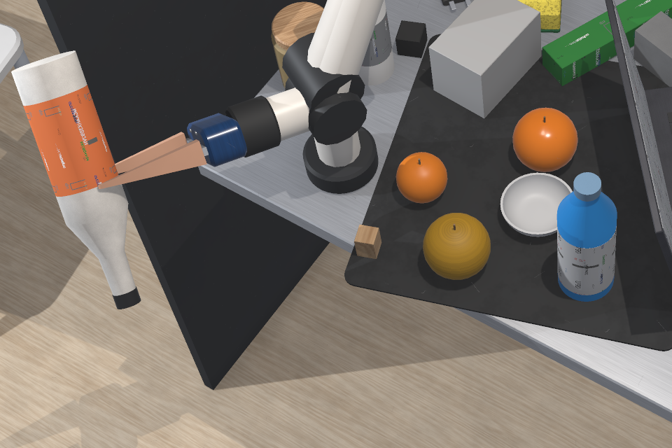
measured depth of the block at column 367, row 241 = 184 cm
closer to camera (the bottle at column 586, row 240 vs the spot at pixel column 636, row 43) = the bottle at column 586, row 240
d(the spot at pixel column 421, row 153, the spot at pixel column 40, row 321) = 121 cm
closer to camera (the spot at pixel column 183, row 123 vs the spot at pixel column 421, row 153) = the spot at pixel column 421, row 153
est. distance the bowl at column 533, row 203 to the block at column 367, row 241 = 22 cm
the spot at pixel column 40, row 321 z distance from camera = 284 cm
point-to-point distance the bottle at column 586, row 240–the spot at pixel column 183, row 123 = 77 cm
the spot at pixel column 450, row 87 to the spot at pixel column 494, row 17 straight line = 11 cm
